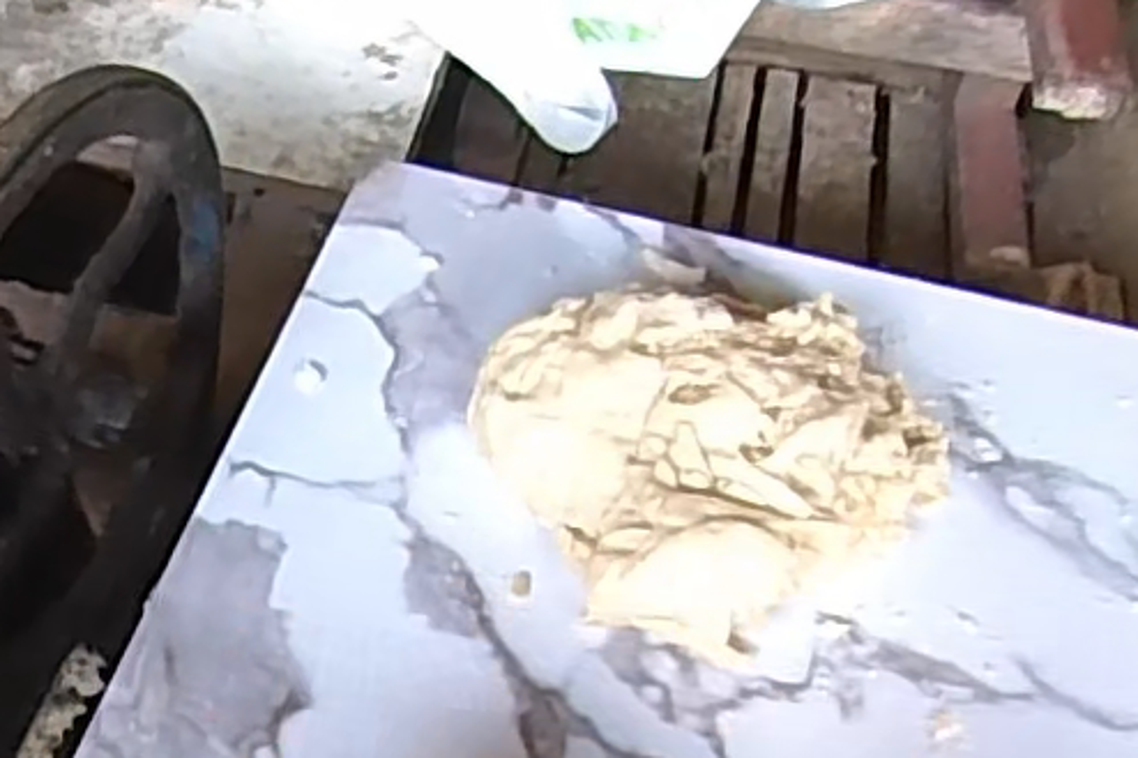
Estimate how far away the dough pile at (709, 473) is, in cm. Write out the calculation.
Opposite edges: (505, 331), (751, 650)
Physical size ≈ 14.8 cm
Size in pixels = √((751 − 505)² + (650 − 331)²) = 403 px
Focal length ≈ 1300 px
Depth = focal length × physical size / size in pixels = 1300 × 14.8 / 403 = 47.7 cm
